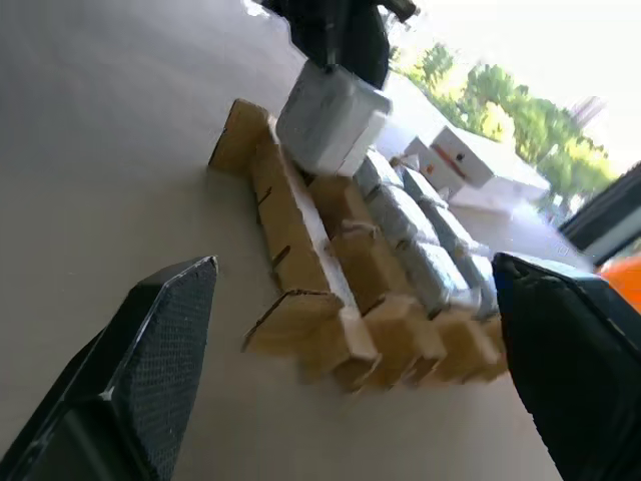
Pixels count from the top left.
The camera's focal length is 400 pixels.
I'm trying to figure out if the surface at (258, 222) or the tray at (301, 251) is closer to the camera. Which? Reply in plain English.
It's the tray at (301, 251).
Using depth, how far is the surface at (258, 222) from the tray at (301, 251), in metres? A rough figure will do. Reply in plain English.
0.05 m or so.
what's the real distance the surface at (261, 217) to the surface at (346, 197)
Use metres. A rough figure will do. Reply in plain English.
Roughly 0.06 m.
